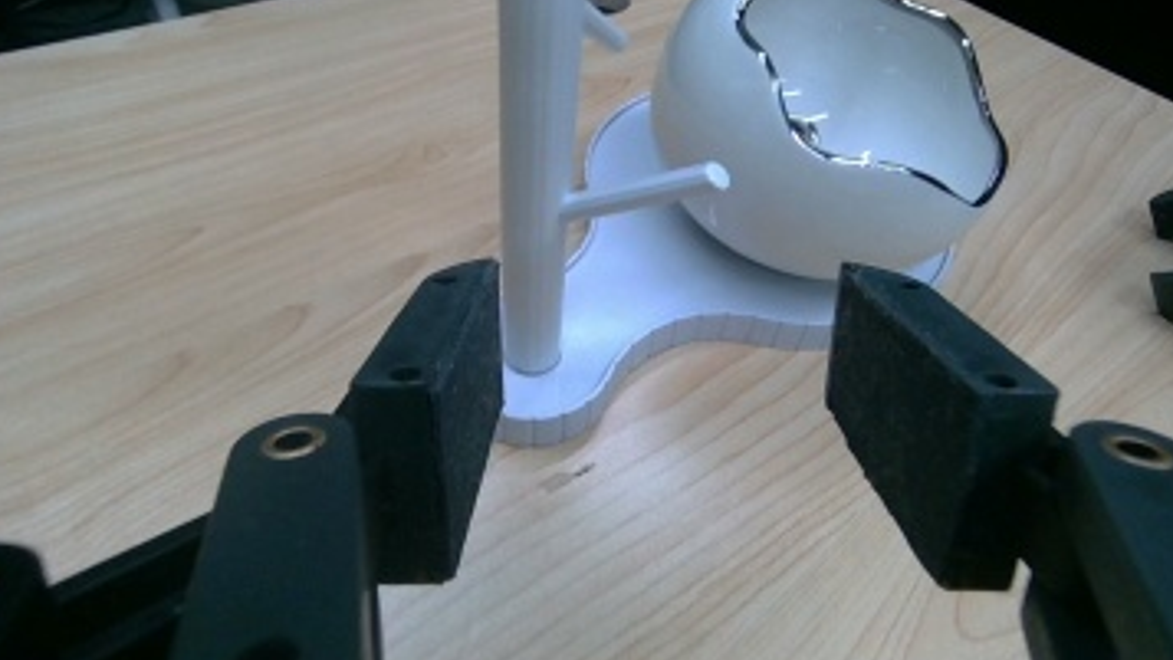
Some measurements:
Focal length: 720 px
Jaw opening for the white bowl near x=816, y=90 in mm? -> 119
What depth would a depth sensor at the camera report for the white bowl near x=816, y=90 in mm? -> 312
